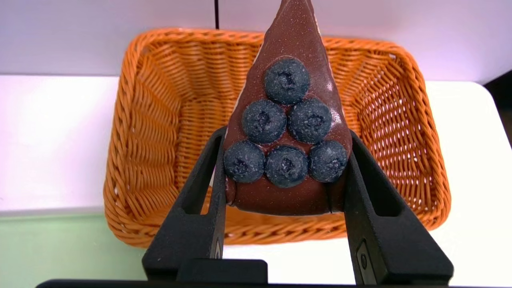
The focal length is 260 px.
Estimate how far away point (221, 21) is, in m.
0.25
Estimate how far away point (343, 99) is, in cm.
32.6
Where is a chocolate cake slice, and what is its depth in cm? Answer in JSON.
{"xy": [286, 119], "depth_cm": 8.9}
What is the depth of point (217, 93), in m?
0.32
